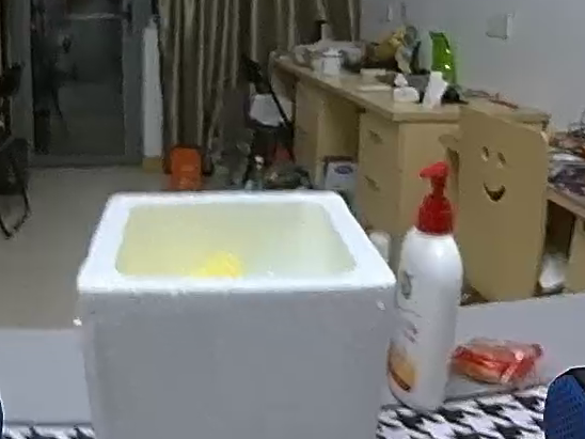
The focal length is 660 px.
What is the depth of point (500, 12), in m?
2.350
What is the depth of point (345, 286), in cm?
35.4
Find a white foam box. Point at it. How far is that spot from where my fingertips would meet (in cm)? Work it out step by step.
Where the fingertips would meet: pixel (269, 352), depth ≈ 13.1 cm
White foam box: pixel (233, 322), depth ≈ 35.2 cm
Forward = object depth - fingertip depth = 35.2 - 13.1 = 22.1 cm
Right of the fingertips ≈ -2.0 cm
Down from the fingertips ≈ 4.2 cm
Distance = √(forward² + right² + down²) = √(22.1² + (-2.0)² + 4.2²) = 22.6 cm
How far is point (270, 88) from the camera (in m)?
3.454
